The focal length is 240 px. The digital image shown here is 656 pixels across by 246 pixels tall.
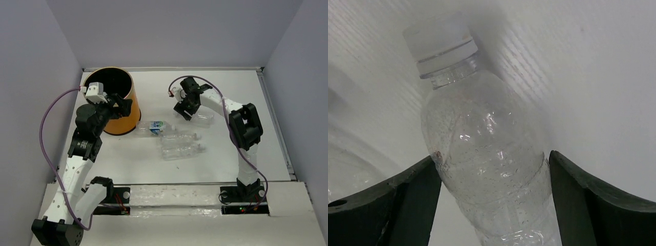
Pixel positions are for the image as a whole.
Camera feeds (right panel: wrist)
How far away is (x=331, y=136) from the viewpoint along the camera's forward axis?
188 millimetres

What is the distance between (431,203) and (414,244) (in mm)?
25

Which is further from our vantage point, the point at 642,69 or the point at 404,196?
the point at 642,69

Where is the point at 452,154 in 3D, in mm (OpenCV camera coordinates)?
(-22, 18, 140)

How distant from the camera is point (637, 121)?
223 mm

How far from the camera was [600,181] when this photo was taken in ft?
0.292

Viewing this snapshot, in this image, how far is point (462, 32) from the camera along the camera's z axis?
0.160 m

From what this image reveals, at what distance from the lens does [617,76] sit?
19.7 cm

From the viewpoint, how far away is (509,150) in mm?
147

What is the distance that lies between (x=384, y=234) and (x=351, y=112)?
13.5cm

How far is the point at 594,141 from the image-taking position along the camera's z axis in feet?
0.746

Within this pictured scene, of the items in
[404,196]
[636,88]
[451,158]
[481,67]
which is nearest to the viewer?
[404,196]

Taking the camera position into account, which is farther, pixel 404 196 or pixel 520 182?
pixel 520 182

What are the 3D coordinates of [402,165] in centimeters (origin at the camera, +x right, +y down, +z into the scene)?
(-7.7, 3.7, 21.1)

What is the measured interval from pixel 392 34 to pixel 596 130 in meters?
0.187

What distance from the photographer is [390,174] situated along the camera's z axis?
21.3 centimetres

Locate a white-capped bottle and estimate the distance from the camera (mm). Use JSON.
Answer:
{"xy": [486, 134], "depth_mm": 143}

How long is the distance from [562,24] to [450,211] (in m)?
0.201
